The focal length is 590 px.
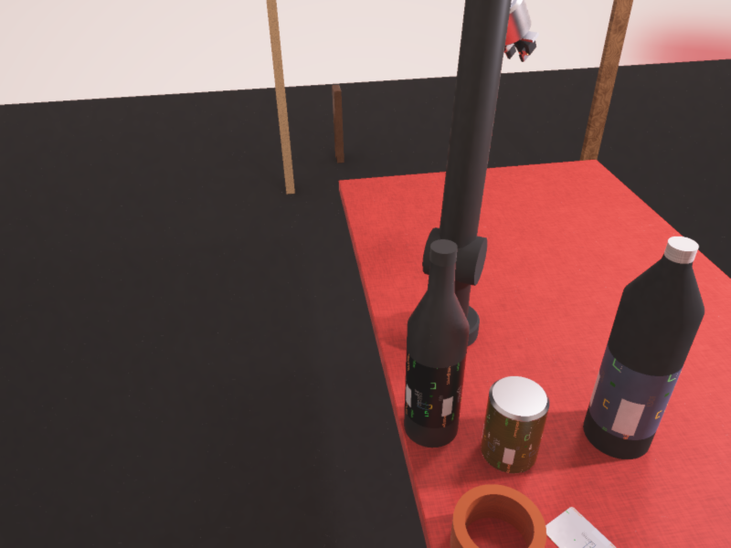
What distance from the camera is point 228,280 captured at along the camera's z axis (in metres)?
2.595

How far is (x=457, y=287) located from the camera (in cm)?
90.0

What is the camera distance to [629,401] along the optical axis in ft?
2.363

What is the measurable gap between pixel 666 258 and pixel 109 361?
6.701 feet

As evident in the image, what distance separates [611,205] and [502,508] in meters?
0.874

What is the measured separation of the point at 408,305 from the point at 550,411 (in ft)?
1.027

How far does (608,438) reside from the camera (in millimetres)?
769

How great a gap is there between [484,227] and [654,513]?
2.245 feet

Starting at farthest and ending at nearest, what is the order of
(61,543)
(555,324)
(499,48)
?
(61,543), (555,324), (499,48)

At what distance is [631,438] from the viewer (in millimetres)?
752

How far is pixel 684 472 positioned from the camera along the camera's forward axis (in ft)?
2.490

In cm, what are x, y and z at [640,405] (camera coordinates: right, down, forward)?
(33.7, 16.0, 71.7)

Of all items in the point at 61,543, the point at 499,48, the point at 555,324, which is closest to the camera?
the point at 499,48

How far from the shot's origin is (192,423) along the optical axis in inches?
76.39

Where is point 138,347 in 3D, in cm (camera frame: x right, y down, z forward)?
(-87.1, 28.2, 224.8)

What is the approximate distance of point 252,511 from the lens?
167.5 centimetres

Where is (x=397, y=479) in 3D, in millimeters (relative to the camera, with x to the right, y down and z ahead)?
(97, 616, 1751)

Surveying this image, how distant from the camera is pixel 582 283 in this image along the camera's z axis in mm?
1096

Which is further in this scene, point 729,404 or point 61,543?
point 61,543

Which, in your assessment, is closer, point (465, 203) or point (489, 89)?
point (489, 89)

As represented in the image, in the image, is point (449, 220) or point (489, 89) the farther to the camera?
point (449, 220)

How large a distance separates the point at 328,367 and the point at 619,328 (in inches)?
60.58

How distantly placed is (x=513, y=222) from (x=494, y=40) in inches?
23.60
